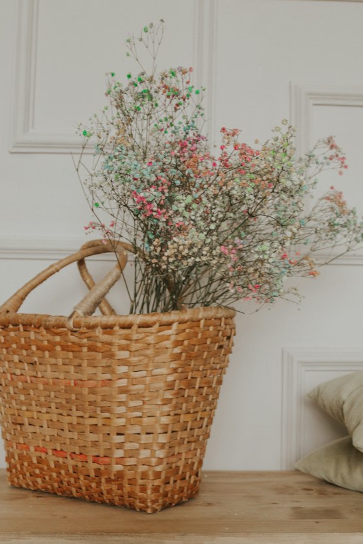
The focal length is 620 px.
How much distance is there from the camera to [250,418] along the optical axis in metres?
1.59

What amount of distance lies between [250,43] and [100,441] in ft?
3.69

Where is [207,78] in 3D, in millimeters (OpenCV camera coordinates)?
(69, -492, 1662)

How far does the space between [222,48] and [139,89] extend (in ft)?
0.81

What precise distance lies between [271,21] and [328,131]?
322 millimetres

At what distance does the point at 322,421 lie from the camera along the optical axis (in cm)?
159

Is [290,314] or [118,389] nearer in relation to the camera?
[118,389]

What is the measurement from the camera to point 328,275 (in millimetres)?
1627

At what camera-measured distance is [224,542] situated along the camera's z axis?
3.23 feet

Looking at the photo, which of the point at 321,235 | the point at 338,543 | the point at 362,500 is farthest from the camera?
the point at 321,235

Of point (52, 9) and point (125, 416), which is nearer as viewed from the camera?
point (125, 416)

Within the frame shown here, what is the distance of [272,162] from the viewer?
115 cm

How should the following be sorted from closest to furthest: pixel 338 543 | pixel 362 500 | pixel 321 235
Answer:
pixel 338 543
pixel 362 500
pixel 321 235

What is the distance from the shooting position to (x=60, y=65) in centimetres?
168

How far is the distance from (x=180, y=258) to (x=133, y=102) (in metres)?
0.34

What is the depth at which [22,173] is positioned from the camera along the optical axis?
5.42 feet

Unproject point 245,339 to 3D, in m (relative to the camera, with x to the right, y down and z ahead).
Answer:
(0.17, 0.18, 1.61)

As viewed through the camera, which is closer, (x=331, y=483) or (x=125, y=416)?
(x=125, y=416)

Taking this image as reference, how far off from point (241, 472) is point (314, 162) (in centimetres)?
77

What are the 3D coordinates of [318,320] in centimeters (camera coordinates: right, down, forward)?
(36, 13, 162)

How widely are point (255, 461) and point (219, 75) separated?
101 centimetres

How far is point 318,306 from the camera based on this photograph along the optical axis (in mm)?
1622

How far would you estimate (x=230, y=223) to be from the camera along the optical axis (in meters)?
1.23
